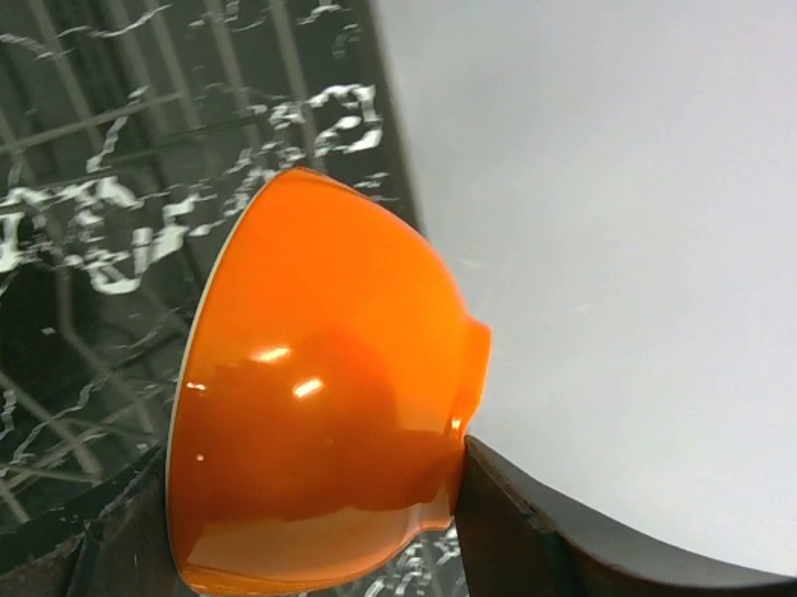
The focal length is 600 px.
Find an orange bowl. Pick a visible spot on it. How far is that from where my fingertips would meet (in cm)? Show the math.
Where the fingertips would meet: at (321, 447), depth ~ 14.9 cm
Orange bowl: at (334, 367), depth ~ 11.0 cm
Forward = object depth - fingertip depth = 11.0 - 14.9 = -3.9 cm
Right of the fingertips ~ 0.3 cm
Down from the fingertips ~ -2.0 cm
Distance = sqrt(forward**2 + right**2 + down**2) = sqrt((-3.9)**2 + 0.3**2 + (-2.0)**2) = 4.4 cm
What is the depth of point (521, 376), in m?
0.42
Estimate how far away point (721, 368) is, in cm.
32.1
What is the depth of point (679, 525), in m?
0.40
